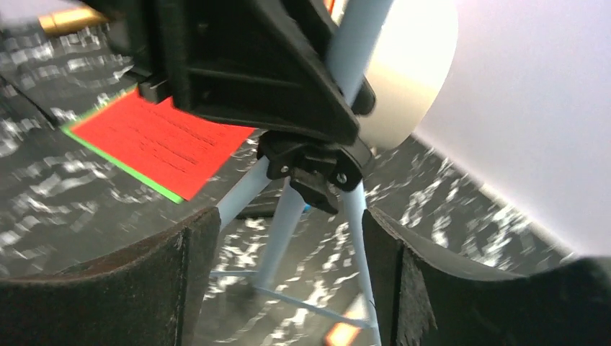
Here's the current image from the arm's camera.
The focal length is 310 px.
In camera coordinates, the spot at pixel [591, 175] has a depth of 49.2 cm.
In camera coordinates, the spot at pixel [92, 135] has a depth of 45.5 cm.
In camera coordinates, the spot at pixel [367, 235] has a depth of 13.8 cm.
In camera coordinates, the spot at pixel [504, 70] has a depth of 50.6 cm.
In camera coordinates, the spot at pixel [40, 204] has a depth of 38.0 cm.
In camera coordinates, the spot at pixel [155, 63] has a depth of 13.0 cm.
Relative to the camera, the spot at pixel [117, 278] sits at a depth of 7.0 cm.
